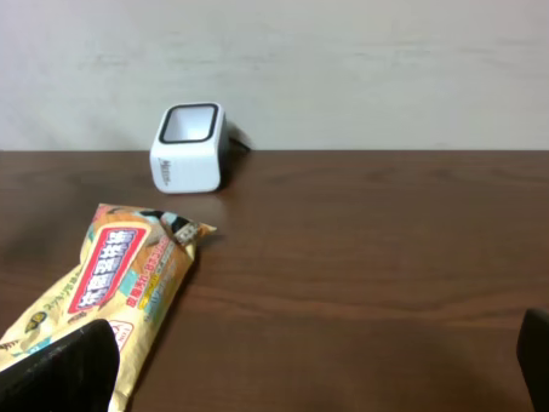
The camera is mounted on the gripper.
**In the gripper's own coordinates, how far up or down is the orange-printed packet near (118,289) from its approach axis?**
down by 4.3 inches

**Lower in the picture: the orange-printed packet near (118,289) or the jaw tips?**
the jaw tips

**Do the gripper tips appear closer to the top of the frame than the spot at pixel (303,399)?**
yes

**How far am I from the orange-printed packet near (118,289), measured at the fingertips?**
10.1 inches

